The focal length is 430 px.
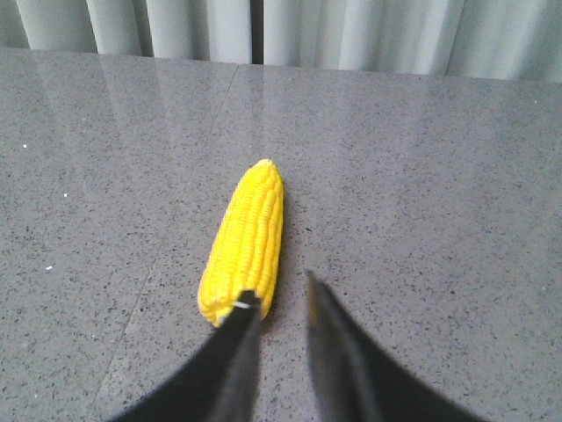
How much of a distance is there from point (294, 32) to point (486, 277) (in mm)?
465

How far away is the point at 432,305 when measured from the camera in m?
0.323

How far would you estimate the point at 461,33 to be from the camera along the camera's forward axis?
25.35 inches

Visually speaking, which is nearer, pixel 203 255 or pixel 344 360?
pixel 344 360

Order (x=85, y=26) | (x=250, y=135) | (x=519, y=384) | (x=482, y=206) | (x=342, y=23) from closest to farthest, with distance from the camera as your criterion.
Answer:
(x=519, y=384)
(x=482, y=206)
(x=250, y=135)
(x=342, y=23)
(x=85, y=26)

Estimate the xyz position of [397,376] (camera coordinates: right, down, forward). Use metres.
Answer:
(0.020, 0.029, 0.072)

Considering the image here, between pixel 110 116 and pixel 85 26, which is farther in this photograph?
pixel 85 26

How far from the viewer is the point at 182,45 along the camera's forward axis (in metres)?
0.679

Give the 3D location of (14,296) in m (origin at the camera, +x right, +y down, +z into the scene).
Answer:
(-0.193, 0.070, 0.319)

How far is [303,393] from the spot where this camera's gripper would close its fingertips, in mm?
177

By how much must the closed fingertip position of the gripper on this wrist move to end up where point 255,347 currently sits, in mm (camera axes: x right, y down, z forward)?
(-8, -1, -25)

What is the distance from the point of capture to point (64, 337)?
0.968ft

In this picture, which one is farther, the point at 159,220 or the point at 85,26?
the point at 85,26

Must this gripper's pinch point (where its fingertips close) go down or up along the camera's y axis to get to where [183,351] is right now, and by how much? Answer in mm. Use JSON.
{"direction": "down", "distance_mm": 68}

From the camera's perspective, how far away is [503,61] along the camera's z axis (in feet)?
2.116

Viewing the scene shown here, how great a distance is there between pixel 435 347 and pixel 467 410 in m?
0.042

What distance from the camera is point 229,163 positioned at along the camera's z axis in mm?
461

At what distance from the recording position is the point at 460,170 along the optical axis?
1.512ft

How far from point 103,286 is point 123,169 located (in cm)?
15.5

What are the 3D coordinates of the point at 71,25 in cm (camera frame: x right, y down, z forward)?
(-32.1, -27.2, 67.9)

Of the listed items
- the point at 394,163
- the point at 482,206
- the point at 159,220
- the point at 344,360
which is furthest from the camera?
the point at 394,163

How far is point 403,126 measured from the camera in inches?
20.95

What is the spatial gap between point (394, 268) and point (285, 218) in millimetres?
105

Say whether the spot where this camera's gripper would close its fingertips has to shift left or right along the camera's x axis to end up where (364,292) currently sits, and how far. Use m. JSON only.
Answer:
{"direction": "right", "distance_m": 0.063}

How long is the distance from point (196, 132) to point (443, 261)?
30.7 centimetres

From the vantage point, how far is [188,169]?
0.450 meters

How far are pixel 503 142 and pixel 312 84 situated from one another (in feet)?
0.852
